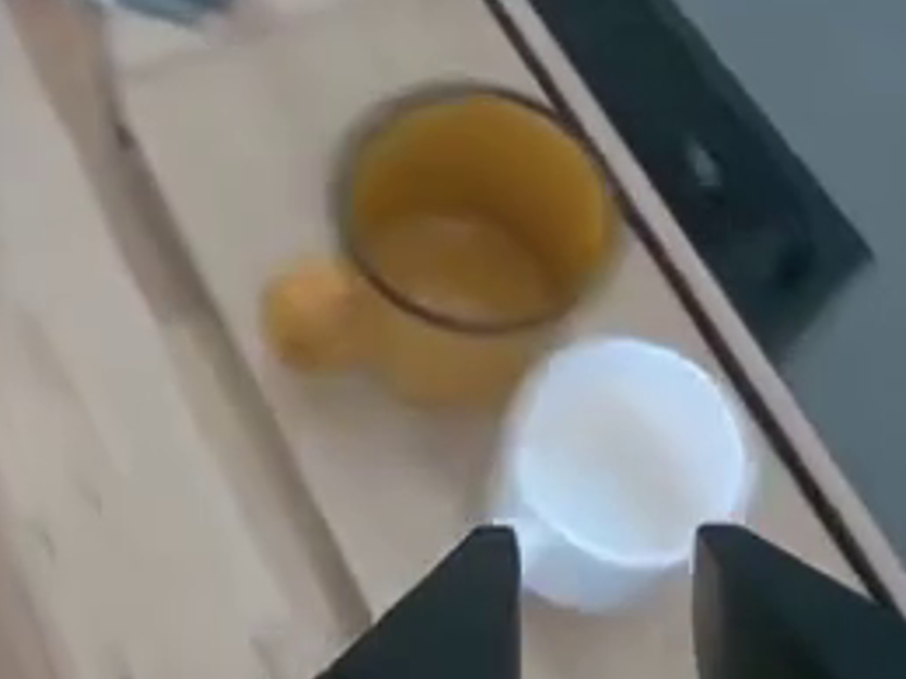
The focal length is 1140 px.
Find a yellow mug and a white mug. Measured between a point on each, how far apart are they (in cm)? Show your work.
Yellow mug: pixel (466, 229), depth ≈ 51.7 cm
White mug: pixel (624, 456), depth ≈ 41.8 cm
Offset in the image plane ≈ 11.3 cm
Depth offset = 51.7 - 41.8 = 9.9 cm
Total distance = √(offset in the image plane² + depth offset²) = √(11.3² + 9.9²) = 15.0 cm
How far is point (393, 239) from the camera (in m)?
0.510
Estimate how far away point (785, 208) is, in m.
0.888
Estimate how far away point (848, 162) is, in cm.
182.2
